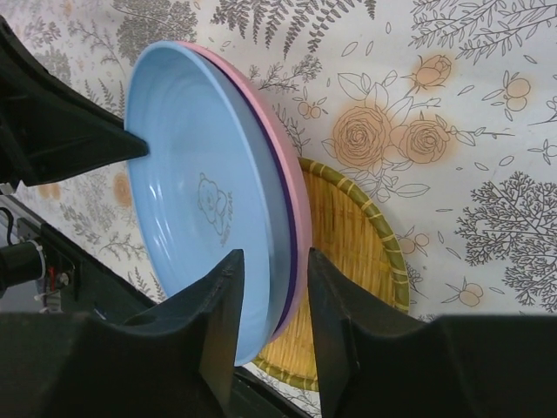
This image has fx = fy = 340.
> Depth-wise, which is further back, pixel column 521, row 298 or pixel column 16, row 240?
Pixel column 16, row 240
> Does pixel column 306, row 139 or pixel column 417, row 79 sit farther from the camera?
Pixel column 306, row 139
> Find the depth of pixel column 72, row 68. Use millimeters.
414mm
